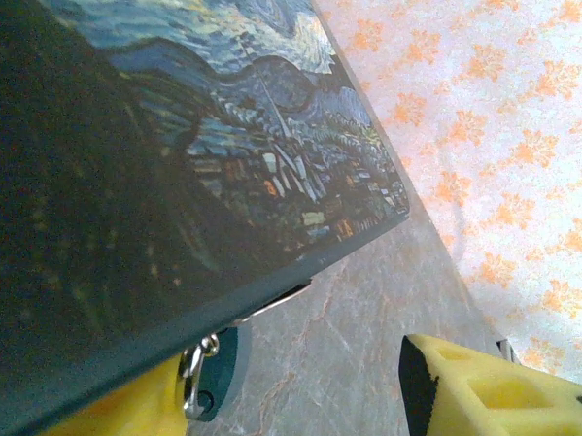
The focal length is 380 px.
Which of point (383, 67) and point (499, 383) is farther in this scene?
point (383, 67)

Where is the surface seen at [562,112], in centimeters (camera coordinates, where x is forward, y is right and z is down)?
(52.3, 37.7, -14.7)

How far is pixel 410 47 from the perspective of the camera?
60.0cm

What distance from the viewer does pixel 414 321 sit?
0.997ft

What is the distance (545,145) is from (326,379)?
531 millimetres

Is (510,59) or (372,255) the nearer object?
(372,255)

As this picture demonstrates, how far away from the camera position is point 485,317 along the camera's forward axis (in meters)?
0.609

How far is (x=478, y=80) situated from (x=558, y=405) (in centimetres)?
60.3

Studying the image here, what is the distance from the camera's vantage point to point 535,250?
56.4cm

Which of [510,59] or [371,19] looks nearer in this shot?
[510,59]

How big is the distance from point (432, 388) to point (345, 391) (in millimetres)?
128

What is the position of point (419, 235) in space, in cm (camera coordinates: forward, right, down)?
(43.8, 14.7, 2.0)

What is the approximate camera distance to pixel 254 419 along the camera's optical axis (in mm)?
134

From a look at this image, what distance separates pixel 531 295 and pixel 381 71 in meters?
0.423

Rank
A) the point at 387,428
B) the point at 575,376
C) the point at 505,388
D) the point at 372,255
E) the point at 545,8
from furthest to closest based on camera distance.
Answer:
the point at 575,376
the point at 545,8
the point at 372,255
the point at 387,428
the point at 505,388

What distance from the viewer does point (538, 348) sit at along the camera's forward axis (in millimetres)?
581

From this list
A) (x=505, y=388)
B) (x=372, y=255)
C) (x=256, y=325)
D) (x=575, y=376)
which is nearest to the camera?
(x=505, y=388)

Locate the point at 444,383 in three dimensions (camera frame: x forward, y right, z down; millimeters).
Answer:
(67, 27, 29)

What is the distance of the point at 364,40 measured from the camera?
2.069 feet

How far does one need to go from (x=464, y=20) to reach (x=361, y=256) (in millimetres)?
477

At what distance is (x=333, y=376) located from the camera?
184 millimetres

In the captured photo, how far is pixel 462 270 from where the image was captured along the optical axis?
615mm

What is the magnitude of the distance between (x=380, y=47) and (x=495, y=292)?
17.13 inches
